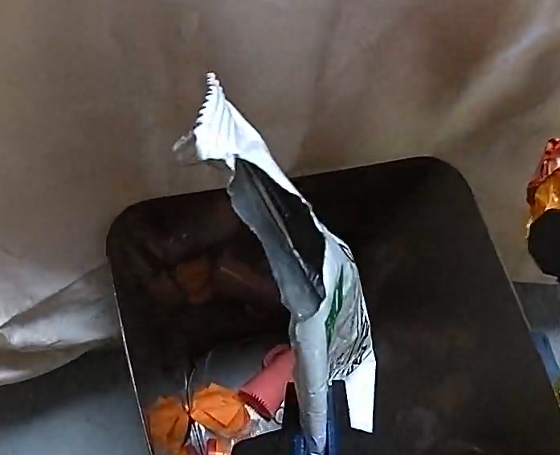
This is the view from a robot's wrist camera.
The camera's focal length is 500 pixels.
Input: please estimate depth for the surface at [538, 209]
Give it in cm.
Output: 13.4 cm
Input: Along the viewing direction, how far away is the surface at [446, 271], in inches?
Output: 11.2 in
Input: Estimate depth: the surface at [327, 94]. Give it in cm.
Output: 17.4 cm
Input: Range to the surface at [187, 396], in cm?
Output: 39.1 cm
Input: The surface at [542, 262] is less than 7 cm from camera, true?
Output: Nope
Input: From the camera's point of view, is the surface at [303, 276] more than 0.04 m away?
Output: Yep
